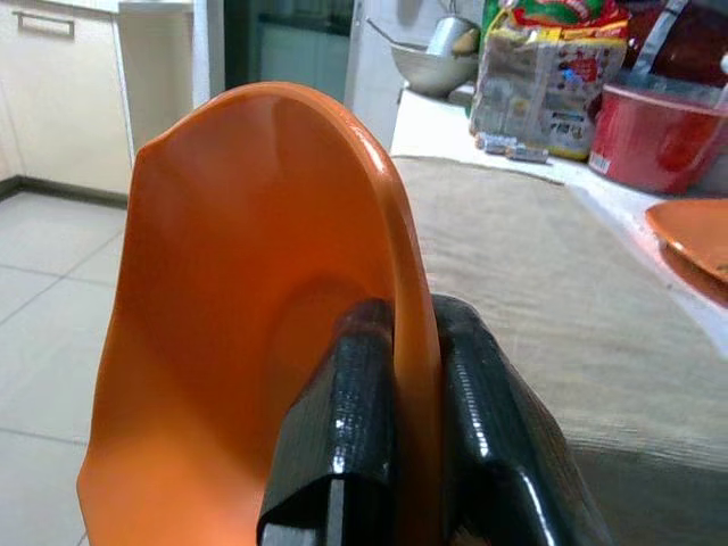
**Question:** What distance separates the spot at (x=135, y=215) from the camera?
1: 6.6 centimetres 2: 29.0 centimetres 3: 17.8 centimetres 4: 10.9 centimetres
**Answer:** 3: 17.8 centimetres

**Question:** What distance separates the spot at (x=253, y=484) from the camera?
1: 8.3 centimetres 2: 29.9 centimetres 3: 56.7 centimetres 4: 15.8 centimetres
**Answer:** 4: 15.8 centimetres

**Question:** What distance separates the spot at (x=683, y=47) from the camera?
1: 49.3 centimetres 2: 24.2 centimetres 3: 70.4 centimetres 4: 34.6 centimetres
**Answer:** 1: 49.3 centimetres

